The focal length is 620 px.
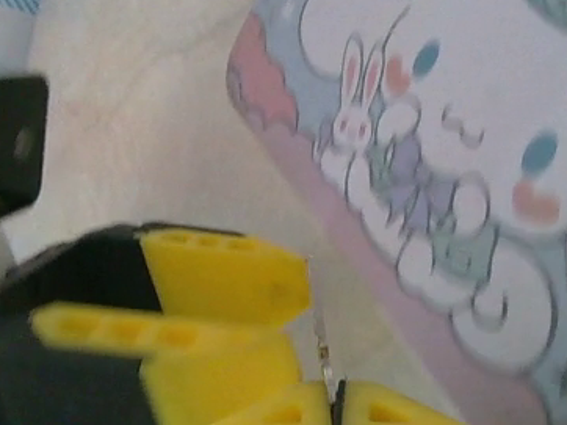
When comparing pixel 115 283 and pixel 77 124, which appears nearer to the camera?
pixel 115 283

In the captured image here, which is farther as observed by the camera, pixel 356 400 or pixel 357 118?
pixel 357 118

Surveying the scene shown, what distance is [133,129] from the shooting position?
1.407ft

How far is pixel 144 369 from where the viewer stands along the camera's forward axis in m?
0.132

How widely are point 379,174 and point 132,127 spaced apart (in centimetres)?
32.7

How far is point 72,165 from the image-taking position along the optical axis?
0.516 meters

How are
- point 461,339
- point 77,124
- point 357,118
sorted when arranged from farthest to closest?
point 77,124 > point 357,118 > point 461,339

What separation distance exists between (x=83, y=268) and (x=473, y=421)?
0.147m

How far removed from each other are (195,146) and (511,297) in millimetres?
273

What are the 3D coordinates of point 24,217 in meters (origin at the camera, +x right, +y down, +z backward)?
(-0.247, 0.004, -0.605)

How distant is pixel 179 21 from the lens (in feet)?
1.294

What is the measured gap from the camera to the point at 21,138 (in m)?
0.185

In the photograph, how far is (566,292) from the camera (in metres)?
0.095

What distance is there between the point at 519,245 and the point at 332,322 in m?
0.150

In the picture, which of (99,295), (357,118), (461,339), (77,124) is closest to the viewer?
(461,339)

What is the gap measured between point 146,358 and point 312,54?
8.2cm

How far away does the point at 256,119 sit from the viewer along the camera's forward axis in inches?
6.77

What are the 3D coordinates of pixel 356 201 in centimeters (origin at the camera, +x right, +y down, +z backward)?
(1.6, -0.2, -13.6)

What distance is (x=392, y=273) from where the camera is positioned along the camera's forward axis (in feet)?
0.411

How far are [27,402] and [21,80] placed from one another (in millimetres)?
92

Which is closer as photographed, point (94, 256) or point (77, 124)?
point (94, 256)

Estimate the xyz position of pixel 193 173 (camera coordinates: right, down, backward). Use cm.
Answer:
(-5.1, -2.2, -35.3)

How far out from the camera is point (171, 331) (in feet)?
0.491
